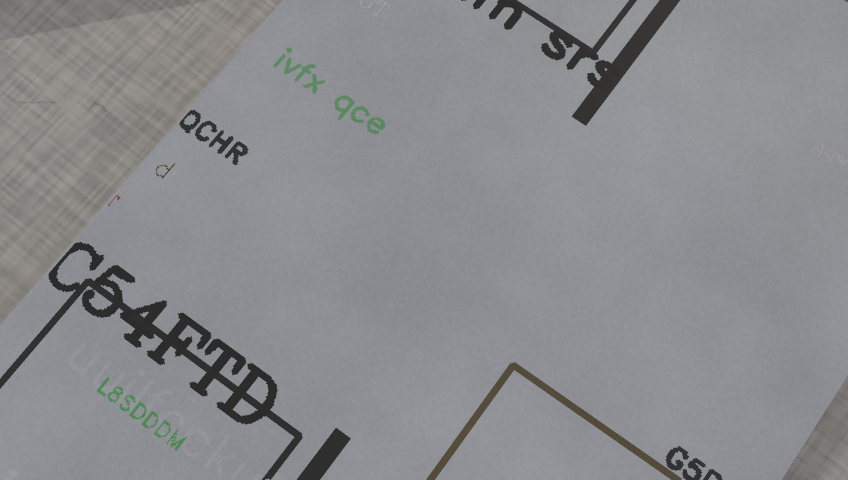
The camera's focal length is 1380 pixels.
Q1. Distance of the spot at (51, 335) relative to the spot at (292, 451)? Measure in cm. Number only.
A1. 5.5

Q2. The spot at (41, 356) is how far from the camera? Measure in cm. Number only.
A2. 27.8

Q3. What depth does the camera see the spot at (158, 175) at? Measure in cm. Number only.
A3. 29.2

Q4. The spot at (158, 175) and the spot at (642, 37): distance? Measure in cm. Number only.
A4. 11.0

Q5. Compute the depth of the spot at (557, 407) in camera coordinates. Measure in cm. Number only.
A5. 27.8

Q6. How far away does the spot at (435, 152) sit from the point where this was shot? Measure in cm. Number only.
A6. 29.6

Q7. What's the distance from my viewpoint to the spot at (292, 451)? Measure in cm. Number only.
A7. 27.3

